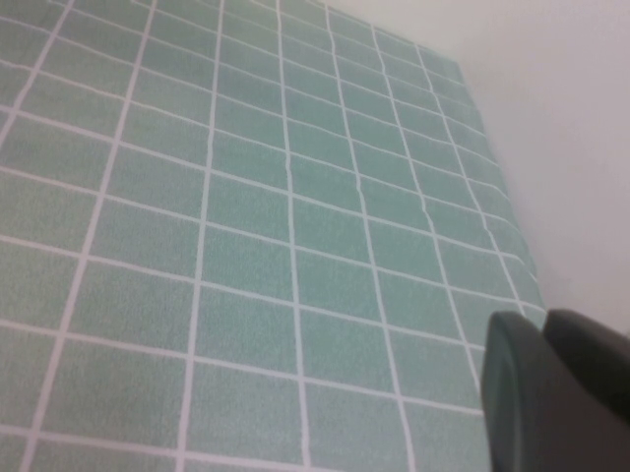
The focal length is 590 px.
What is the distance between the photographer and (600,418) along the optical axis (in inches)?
3.01

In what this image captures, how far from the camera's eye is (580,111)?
51.6 cm

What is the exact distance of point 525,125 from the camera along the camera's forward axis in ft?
1.82

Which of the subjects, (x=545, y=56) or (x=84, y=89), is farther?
(x=545, y=56)

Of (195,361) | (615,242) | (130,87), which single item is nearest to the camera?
(195,361)

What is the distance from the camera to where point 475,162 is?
0.50m

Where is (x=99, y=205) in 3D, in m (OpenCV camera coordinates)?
(-0.093, -0.017, 0.267)

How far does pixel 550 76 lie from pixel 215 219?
1.259 feet

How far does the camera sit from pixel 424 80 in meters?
0.57

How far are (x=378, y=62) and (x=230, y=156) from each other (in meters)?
0.28

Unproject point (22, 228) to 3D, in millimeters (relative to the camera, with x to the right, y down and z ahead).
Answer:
(-114, -6, 240)

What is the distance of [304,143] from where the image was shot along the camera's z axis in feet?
1.29

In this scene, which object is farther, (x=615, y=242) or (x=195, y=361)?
(x=615, y=242)

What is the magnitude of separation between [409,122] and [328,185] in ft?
0.53

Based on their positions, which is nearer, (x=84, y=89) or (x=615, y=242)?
(x=84, y=89)

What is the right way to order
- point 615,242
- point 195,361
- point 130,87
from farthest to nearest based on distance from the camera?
point 615,242 → point 130,87 → point 195,361

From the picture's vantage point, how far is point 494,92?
580 millimetres

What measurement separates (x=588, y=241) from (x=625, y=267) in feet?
0.12

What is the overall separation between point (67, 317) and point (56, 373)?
2.4 cm

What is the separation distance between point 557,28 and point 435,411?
40.2 centimetres

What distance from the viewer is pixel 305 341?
0.27 metres

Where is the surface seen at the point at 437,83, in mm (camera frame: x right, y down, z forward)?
(127, -156, 580)

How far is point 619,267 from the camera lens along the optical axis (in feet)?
1.62
